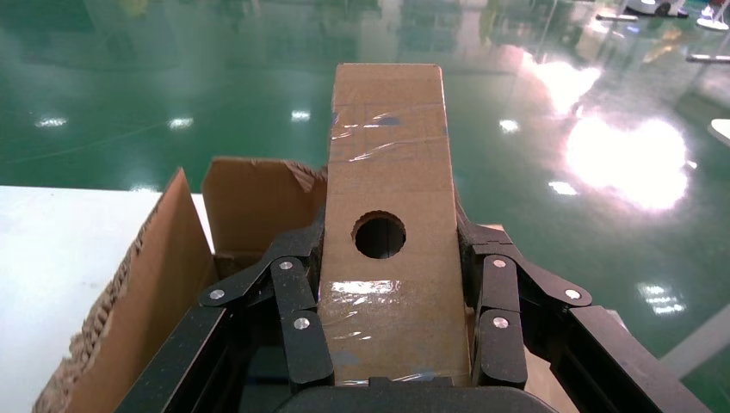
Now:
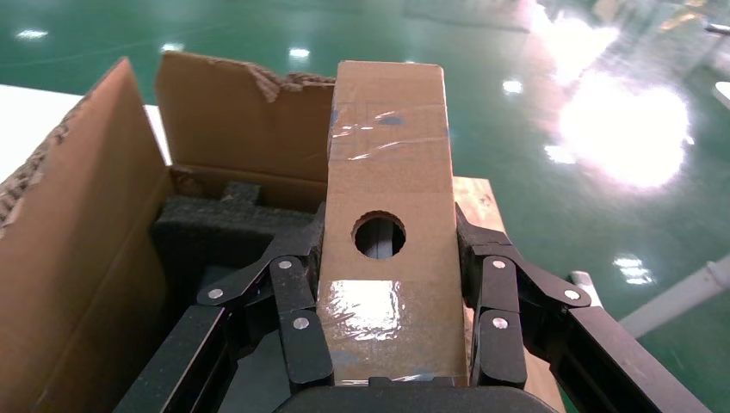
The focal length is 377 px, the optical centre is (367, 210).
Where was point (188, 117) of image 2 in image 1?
[233, 210]
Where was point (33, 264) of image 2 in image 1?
[117, 371]
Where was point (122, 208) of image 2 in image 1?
[179, 303]
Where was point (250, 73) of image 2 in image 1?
[289, 169]
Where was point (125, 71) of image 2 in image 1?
[181, 182]
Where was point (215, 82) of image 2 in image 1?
[258, 179]
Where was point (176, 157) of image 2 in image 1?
[218, 246]
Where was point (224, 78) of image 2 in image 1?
[266, 176]
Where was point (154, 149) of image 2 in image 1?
[203, 241]
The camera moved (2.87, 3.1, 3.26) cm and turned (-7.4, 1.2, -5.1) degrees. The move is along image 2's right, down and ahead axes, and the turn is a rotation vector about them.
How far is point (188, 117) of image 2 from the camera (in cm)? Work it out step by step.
Match in image 1: (233, 210)
Lens distortion: small
With the camera's turn undone = (233, 210) rotated by (7.4, -1.2, 5.1) degrees = (225, 148)
Disparity in x = 225 - 188 = 37 px
Pixels from centre = 225 - 367 = -142 px
Depth = (focal length * move right - pixels from centre * move ahead) / disparity = (377 * 2.87 - (-142) * 3.26) / 37 = (1081.99 - (-462.92)) / 37 = 1544.91 / 37 = 41.8 cm
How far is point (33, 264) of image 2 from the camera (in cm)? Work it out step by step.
Match in image 1: (117, 371)
Lens distortion: small
With the camera's turn undone = (117, 371) rotated by (7.4, -1.2, 5.1) degrees = (105, 296)
Disparity in x = 105 - 33 = 72 px
Pixels from centre = 105 - 367 = -262 px
Depth = (focal length * move right - pixels from centre * move ahead) / disparity = (377 * 2.87 - (-262) * 3.26) / 72 = (1081.99 - (-854.12)) / 72 = 1936.11 / 72 = 26.9 cm
